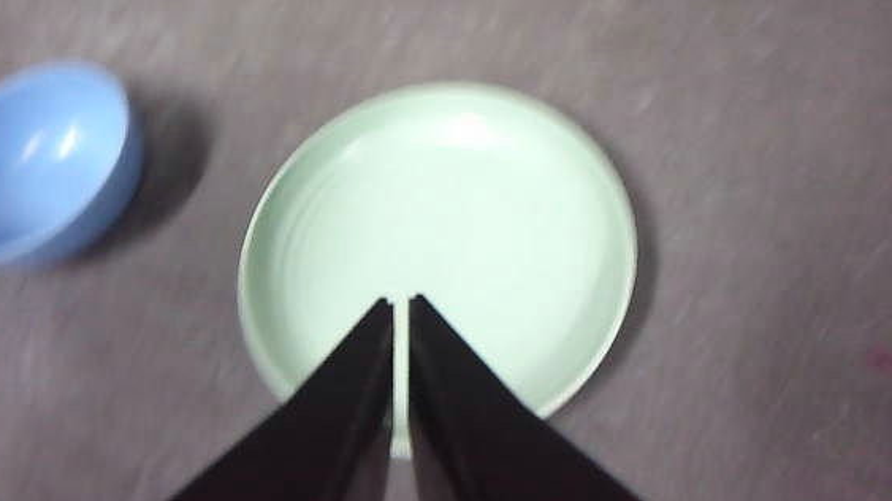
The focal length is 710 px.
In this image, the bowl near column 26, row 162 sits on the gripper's left.
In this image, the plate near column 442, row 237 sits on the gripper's right.
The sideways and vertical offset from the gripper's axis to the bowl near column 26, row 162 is 250 mm left and 111 mm down.
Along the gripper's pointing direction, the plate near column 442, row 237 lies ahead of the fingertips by 241 mm.
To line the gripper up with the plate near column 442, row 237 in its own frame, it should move 24 mm right and 114 mm down.
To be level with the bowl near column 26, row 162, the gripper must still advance 343 mm.
